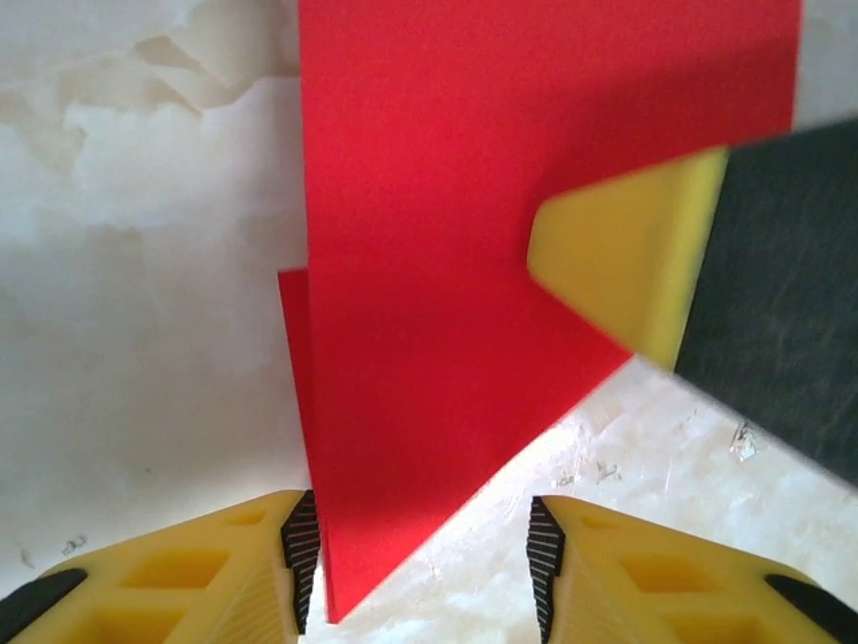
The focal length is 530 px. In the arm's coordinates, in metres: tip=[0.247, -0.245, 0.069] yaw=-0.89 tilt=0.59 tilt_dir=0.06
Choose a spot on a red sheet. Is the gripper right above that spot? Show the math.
Red sheet: at (443, 240)
Going straight down, the gripper lands at: (369, 470)
Offset right in the image ≈ 0.015 m
Offset up in the image ≈ 0.055 m
Image right, in the arm's axes = (cos(yaw), sin(yaw)) = (cos(-0.89), sin(-0.89)) = (0.629, -0.777)
Image up, in the arm's axes = (-sin(yaw), cos(yaw)) = (0.777, 0.629)
Move = offset right × image right + offset up × image up = 0.015 × (0.629, -0.777) + 0.055 × (0.777, 0.629) = (0.052, 0.023) m
New position = tip + move = (0.247, -0.245) + (0.052, 0.023) = (0.299, -0.222) m
Length of the move = √(0.052² + 0.023²) = 0.057 m
Lined up (within 0.02 m)? 0.057 ≥ 0.02, so no
